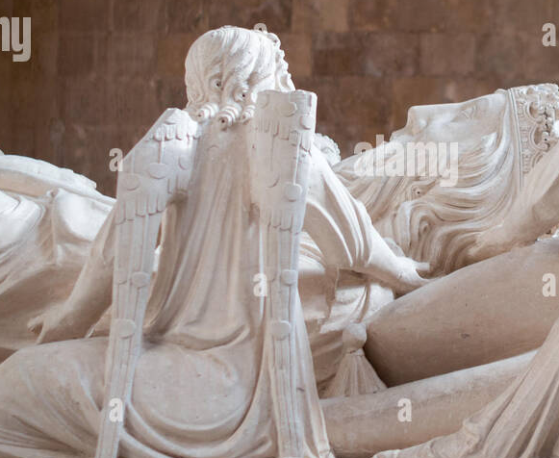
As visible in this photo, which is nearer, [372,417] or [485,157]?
[372,417]

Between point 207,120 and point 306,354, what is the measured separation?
0.70m

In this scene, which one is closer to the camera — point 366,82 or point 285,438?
point 285,438

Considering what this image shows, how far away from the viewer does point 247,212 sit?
3.58 m

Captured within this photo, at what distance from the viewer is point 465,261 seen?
453 centimetres

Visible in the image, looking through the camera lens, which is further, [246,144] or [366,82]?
[366,82]

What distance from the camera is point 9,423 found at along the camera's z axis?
3607 mm

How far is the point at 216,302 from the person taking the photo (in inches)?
142

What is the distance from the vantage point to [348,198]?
3796 mm

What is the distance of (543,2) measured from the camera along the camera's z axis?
32.5 ft

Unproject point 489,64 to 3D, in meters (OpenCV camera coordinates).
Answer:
(1.61, -1.27, 9.92)

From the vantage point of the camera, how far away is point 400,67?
9.96 metres

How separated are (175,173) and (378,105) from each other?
21.5 feet

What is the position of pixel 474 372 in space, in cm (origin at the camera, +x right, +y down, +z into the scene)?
(57, 42, 378)

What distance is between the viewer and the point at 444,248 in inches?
185

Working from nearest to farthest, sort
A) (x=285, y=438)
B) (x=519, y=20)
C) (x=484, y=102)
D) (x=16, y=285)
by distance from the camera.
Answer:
1. (x=285, y=438)
2. (x=16, y=285)
3. (x=484, y=102)
4. (x=519, y=20)

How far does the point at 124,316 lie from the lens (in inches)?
136

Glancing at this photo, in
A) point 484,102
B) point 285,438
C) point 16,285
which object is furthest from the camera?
point 484,102

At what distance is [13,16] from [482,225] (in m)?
6.49

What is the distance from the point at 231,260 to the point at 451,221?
1.47 meters

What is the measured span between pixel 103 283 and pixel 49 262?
810mm

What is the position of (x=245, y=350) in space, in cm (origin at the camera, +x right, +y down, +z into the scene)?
(-9, 33, 354)

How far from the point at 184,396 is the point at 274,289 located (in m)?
0.37
